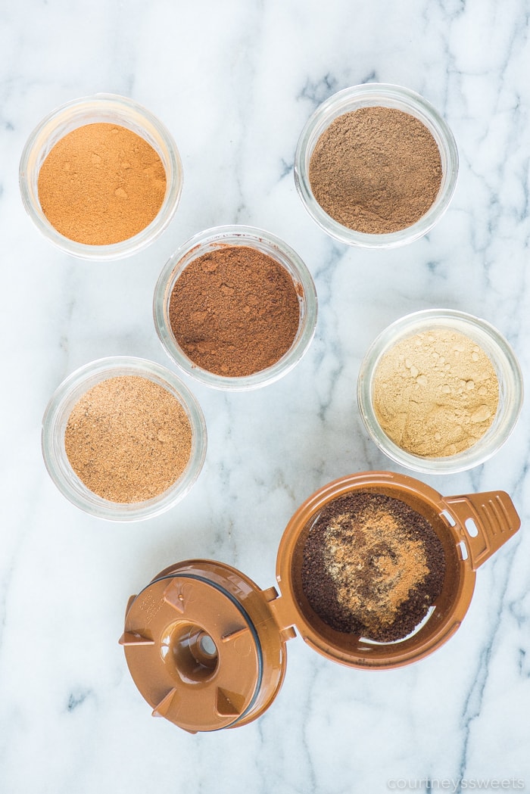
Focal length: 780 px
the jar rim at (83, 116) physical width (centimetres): 4.6
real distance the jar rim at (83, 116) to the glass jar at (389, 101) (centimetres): 8.8
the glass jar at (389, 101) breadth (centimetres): 4.6
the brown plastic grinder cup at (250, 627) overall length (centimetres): 11.2
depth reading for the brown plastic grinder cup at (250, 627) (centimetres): 20.4
